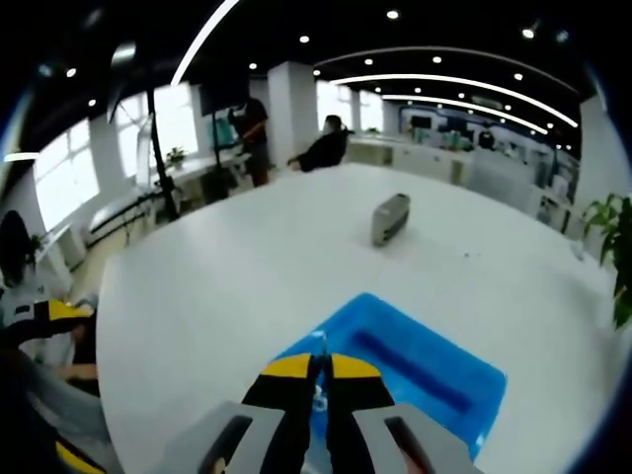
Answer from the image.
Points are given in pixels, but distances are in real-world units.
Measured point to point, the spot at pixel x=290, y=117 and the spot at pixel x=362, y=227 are 3362 mm apart.
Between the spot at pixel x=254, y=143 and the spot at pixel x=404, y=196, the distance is 2094 mm.
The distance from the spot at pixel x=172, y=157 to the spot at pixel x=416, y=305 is 3084 mm.
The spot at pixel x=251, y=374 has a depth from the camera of 180 mm.
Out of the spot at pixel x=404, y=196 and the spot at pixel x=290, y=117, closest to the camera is the spot at pixel x=404, y=196.
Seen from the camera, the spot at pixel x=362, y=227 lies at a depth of 425 mm.
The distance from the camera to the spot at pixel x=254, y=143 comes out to 1979 mm.
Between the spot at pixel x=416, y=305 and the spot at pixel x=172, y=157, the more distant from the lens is the spot at pixel x=172, y=157.
